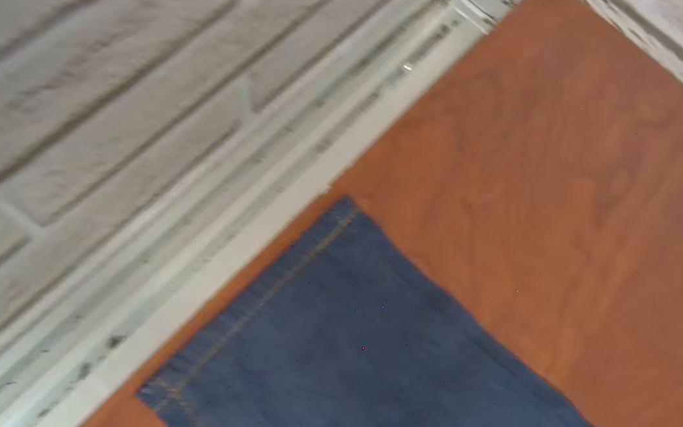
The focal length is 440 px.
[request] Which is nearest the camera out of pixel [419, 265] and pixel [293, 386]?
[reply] Pixel [293, 386]
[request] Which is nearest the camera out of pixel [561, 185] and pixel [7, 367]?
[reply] Pixel [7, 367]
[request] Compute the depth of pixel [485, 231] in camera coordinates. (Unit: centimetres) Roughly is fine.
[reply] 29 centimeters
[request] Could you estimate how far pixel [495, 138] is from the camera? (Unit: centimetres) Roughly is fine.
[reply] 33 centimeters
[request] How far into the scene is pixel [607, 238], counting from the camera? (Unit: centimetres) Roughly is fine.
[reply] 30 centimeters
